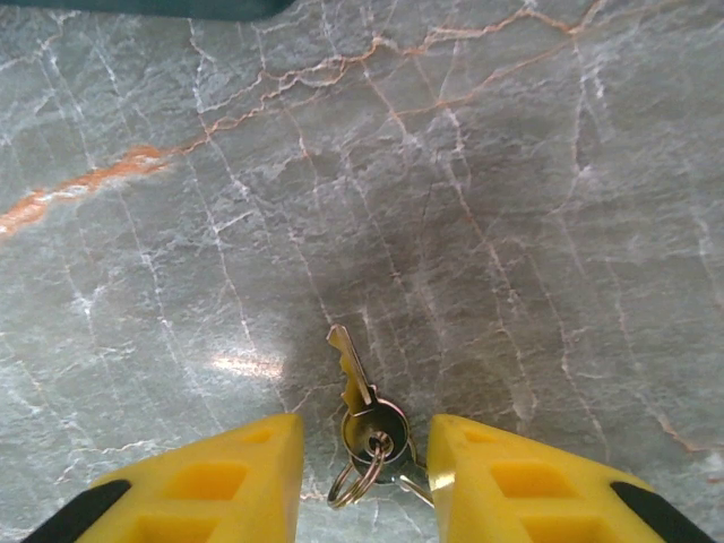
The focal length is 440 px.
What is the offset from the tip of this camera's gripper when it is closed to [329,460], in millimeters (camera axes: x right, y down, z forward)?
(-9, 8, 5)

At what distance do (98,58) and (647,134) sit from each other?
106 mm

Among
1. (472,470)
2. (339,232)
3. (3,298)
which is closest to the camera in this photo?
(472,470)

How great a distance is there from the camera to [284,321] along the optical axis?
0.09m

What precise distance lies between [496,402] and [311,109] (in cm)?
6.8

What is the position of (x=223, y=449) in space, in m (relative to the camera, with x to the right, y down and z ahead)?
(-0.024, 0.031, 0.074)

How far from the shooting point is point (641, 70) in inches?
2.84

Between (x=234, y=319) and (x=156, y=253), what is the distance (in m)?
0.02

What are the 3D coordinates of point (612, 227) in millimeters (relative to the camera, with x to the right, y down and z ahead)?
(43, -7, 78)

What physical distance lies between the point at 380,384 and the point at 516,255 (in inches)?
1.49

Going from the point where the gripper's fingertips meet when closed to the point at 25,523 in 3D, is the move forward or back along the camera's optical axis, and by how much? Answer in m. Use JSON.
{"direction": "forward", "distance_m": 0.028}

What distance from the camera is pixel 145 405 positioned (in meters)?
0.11

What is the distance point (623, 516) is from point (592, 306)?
0.04 m

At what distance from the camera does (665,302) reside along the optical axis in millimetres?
78

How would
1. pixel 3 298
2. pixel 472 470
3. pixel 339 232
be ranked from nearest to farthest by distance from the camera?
pixel 472 470
pixel 339 232
pixel 3 298

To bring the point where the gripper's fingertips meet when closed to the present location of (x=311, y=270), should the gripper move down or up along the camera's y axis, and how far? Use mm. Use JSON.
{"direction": "up", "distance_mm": 35}

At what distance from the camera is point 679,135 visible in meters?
0.07

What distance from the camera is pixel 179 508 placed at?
0.06 metres

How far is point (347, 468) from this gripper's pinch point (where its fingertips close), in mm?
11

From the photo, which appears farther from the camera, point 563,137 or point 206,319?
point 206,319

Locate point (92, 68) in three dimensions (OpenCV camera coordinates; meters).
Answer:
(-0.057, -0.042, 0.092)

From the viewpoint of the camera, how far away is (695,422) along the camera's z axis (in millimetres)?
81

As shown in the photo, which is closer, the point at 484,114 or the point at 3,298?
the point at 484,114

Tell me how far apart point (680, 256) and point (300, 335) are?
2.86 inches

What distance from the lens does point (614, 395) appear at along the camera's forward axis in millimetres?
83

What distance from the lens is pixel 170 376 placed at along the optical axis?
10.3 centimetres
